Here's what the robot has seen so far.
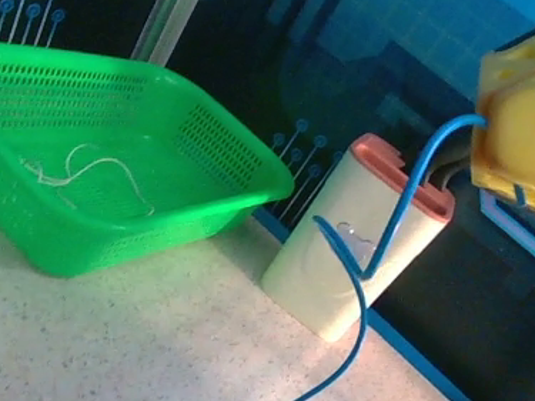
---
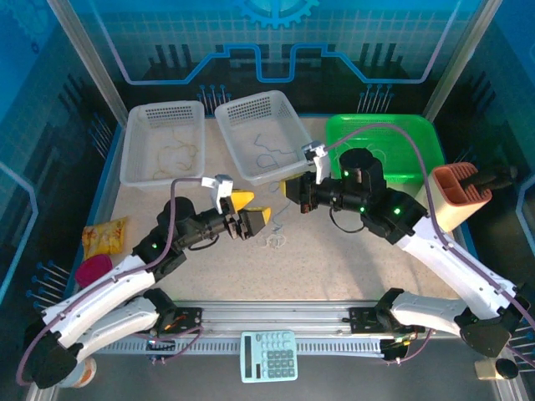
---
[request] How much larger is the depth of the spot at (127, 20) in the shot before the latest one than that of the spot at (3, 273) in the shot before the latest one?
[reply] 37.4cm
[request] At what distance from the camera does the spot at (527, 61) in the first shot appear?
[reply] 11.9cm
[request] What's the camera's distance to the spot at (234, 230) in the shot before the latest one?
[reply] 73.4cm
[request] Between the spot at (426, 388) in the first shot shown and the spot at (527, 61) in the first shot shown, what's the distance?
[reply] 62.8cm
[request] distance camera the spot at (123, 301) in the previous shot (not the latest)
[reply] 52.0cm
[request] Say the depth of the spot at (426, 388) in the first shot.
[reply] 66.9cm
